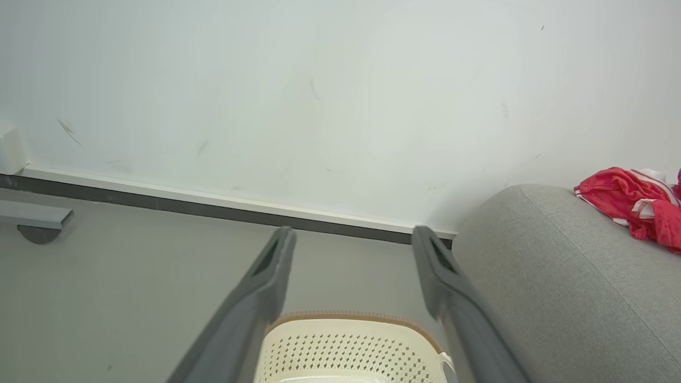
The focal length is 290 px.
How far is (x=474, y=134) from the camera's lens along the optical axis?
65.6cm

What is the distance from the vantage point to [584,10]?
1.702ft

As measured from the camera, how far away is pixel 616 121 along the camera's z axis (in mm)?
675

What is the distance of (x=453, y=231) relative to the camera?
2.728 ft

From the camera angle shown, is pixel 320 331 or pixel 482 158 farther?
pixel 482 158

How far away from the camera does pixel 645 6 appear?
522 mm

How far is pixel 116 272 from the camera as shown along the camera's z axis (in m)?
0.532

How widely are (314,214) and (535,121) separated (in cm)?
56.0

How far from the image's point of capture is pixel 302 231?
75.6cm

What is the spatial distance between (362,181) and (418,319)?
1.087 ft

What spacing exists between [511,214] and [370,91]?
365 millimetres

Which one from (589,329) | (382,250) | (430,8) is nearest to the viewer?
(589,329)

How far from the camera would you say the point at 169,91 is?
530mm

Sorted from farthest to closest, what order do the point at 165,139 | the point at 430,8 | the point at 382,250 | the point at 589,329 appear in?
the point at 382,250 > the point at 165,139 > the point at 430,8 > the point at 589,329

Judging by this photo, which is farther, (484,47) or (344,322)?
(484,47)

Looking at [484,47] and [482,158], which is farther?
[482,158]

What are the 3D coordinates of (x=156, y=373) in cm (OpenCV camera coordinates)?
(-27.4, 27.2, 42.6)

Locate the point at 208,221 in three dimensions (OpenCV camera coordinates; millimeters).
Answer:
(-312, 71, 690)

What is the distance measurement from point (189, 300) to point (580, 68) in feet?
2.963

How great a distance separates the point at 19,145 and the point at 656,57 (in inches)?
52.35

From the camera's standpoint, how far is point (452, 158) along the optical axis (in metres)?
0.690

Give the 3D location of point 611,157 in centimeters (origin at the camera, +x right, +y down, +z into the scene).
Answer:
(71.5, -9.0, 74.0)

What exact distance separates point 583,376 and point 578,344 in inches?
1.58
